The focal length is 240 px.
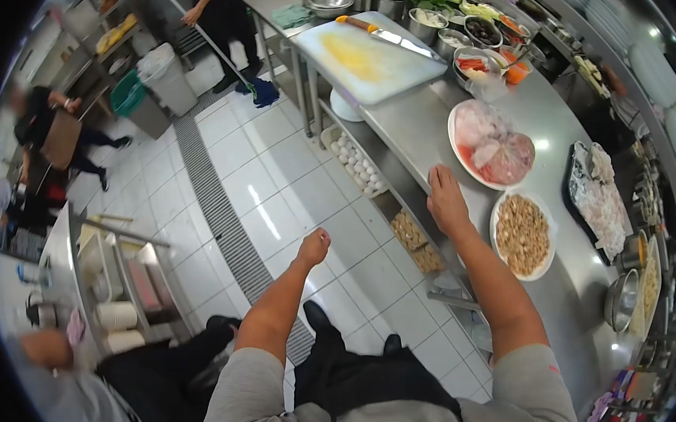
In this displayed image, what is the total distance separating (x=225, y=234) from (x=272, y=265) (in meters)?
0.35

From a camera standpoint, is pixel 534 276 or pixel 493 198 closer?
pixel 534 276

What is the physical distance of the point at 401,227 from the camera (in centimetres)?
105.0

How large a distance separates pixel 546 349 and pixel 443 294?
3.188ft

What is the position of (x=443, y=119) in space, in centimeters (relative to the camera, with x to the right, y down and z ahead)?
(28.3, -25.2, 58.7)

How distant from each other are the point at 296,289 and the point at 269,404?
28.2 cm

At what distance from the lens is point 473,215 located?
527 millimetres

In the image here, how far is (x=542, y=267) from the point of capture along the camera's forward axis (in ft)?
1.44

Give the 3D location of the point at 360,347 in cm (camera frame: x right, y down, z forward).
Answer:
(11.0, 72.1, 113.9)

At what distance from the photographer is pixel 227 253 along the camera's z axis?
134.4 cm

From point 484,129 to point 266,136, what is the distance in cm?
137.4

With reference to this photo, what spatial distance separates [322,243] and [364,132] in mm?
533

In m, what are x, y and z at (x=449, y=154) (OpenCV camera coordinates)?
(0.282, -0.147, 0.564)

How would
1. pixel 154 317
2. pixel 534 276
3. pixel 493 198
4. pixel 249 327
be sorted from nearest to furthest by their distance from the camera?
pixel 249 327
pixel 534 276
pixel 493 198
pixel 154 317

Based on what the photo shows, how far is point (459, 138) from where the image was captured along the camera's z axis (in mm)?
530

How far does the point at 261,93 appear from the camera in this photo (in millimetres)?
1613

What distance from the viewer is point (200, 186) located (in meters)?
1.44

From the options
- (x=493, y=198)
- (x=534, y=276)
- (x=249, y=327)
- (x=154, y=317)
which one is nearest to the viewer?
(x=249, y=327)

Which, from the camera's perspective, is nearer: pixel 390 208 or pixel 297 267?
pixel 297 267

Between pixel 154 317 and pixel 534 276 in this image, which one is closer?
pixel 534 276

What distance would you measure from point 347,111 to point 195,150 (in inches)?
47.74

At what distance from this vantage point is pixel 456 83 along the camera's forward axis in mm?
630

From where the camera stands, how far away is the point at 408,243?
1071 mm
